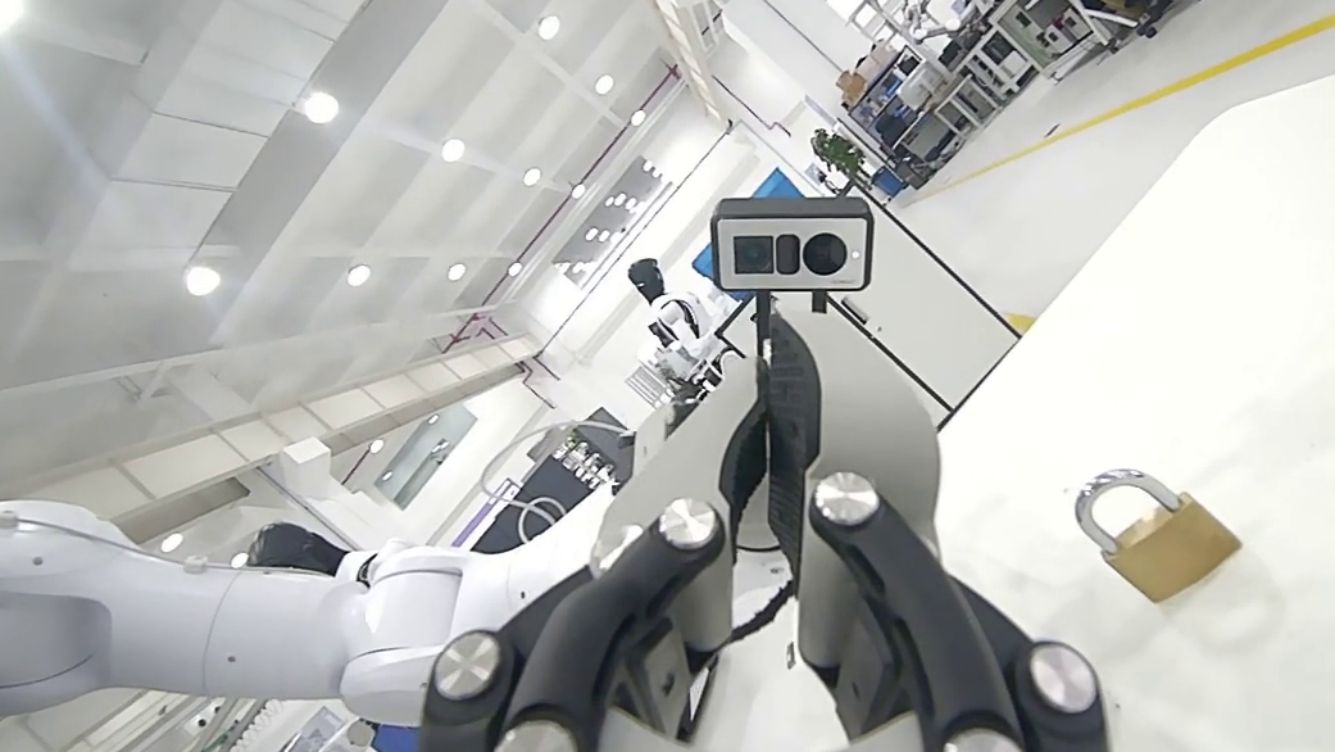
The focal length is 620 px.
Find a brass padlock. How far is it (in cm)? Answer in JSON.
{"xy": [1159, 544], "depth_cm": 25.3}
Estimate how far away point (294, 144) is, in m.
3.442
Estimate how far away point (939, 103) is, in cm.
518.7
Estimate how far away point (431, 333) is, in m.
5.896
